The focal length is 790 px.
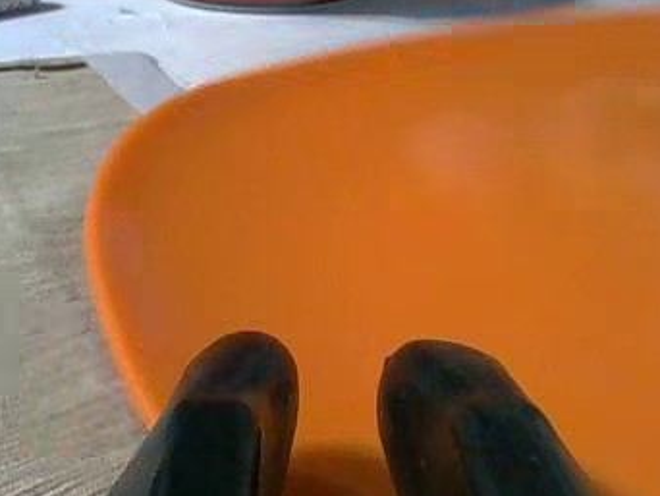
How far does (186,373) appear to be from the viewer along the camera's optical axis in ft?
0.311

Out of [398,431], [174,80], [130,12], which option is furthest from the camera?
[130,12]

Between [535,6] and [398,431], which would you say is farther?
[535,6]

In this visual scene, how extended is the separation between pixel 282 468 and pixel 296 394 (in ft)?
0.041

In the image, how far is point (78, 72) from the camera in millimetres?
255

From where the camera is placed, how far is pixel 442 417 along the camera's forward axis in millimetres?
79

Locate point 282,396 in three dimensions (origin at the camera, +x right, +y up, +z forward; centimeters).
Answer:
(-0.6, -1.8, 9.1)

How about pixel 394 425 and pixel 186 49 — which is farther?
pixel 186 49

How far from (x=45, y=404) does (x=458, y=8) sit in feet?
0.864

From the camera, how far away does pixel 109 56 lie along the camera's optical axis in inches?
10.67

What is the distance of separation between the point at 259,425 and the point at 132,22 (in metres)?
0.263

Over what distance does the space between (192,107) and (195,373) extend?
0.379ft

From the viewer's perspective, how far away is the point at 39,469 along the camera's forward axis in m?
0.114

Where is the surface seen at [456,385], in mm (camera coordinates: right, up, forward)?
(13, -15, 83)

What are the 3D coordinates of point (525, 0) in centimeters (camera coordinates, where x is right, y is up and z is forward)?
(8.3, 10.4, 34.7)

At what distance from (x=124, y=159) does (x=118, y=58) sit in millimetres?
110

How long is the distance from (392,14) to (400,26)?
0.014 meters

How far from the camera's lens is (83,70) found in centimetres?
25.5

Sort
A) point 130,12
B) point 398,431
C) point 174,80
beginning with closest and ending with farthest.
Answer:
point 398,431
point 174,80
point 130,12

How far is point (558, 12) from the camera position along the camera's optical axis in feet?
1.107

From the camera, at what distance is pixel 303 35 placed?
0.304m

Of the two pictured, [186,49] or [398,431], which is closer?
[398,431]

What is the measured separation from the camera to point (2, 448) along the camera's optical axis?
117 mm
